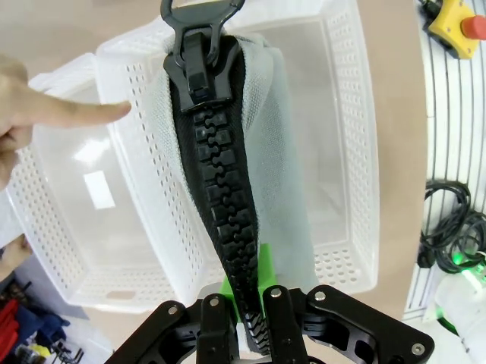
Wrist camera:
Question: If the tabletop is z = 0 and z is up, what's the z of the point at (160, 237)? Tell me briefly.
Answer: Its height is 7.0 cm.

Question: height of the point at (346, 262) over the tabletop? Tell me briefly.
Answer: It's 3.4 cm up.

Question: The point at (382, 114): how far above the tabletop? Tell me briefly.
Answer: Its height is 0.0 cm.

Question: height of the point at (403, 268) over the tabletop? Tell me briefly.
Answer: Its height is 0.0 cm.

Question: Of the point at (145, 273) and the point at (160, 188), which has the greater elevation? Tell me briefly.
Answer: The point at (160, 188) is higher.

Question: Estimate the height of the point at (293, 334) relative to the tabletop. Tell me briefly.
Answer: Its height is 22.5 cm.

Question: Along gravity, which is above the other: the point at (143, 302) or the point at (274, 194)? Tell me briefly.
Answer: The point at (274, 194) is higher.

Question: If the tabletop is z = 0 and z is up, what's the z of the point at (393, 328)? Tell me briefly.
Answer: It's 22.4 cm up.

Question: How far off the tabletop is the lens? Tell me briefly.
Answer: It's 28.1 cm up.

